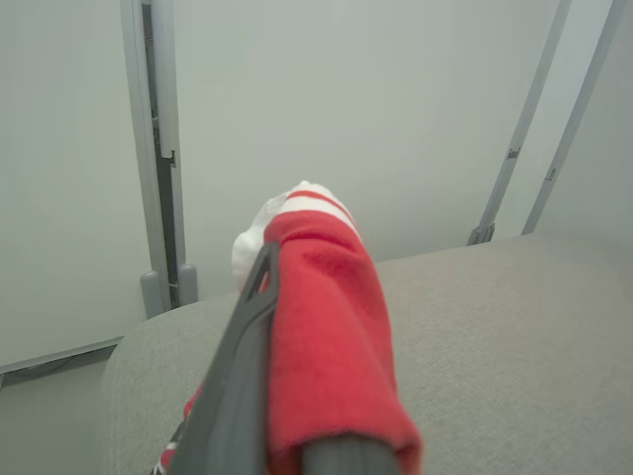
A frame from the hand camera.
Along the viewing direction, how far away is the red garment @ (x=329, y=343)?
a) 2.6 inches
b) 4.0 inches

a

How far is the point at (x=540, y=196) from the red garment @ (x=329, y=343)?
a) 32.2 inches
b) 47.1 inches

b

Find which of the point at (x=470, y=415) and the point at (x=89, y=321) lies farther from the camera.
a) the point at (x=89, y=321)
b) the point at (x=470, y=415)

a

Depth reading at the point at (x=540, y=196)?
a) 40.9 inches
b) 21.8 inches

a

what is distance of the point at (x=172, y=125) to the camera
a) 92.3 inches
b) 45.4 inches
c) 187.5 inches
d) 22.4 inches

d

is the point at (x=494, y=342) nearer to camera compared to the point at (x=457, y=272)
a) No
b) Yes

b

